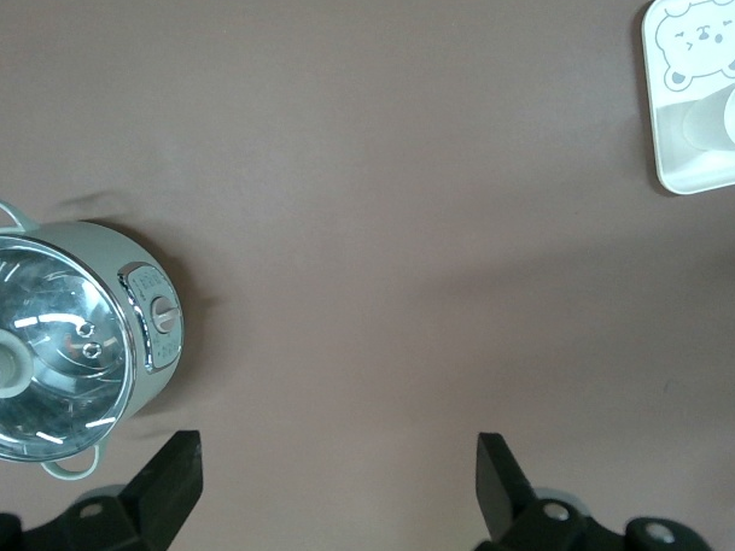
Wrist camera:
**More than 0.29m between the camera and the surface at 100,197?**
Yes.

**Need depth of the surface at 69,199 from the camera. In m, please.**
Approximately 0.574m.

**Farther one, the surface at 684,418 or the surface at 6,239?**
The surface at 684,418.

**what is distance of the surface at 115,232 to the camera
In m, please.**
Approximately 0.548m.

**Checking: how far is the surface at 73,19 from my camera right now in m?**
Approximately 0.537m.

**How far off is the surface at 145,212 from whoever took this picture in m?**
Approximately 0.574m.

